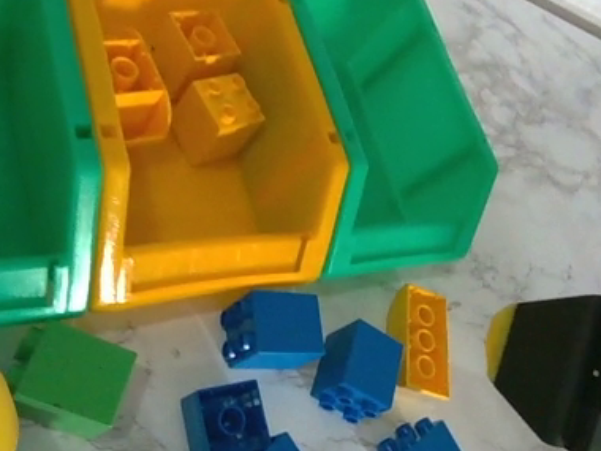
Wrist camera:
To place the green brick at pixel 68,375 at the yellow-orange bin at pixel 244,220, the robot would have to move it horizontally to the right in the image.
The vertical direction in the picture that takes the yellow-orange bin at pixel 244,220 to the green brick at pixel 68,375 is down.
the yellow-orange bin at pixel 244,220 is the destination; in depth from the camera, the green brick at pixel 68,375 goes farther
